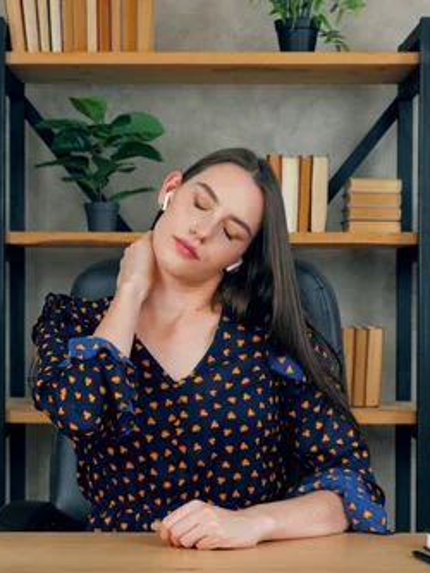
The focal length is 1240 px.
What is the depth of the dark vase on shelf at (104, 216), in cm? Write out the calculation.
Opposite edges: (85, 215), (119, 215)
Real size ≈ 9.2 cm
Size in the image = 119 - 85 = 34 px
Depth = focal length × real size / size in the image = 1240 × 9.2 / 34 = 335.5 cm
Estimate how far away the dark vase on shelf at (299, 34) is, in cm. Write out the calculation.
Opposite edges: (274, 29), (319, 30)
Real size ≈ 11.9 cm
Size in the image = √((319 - 274)² + (30 - 29)²) = 45 px
Depth = focal length × real size / size in the image = 1240 × 11.9 / 45 = 327.9 cm
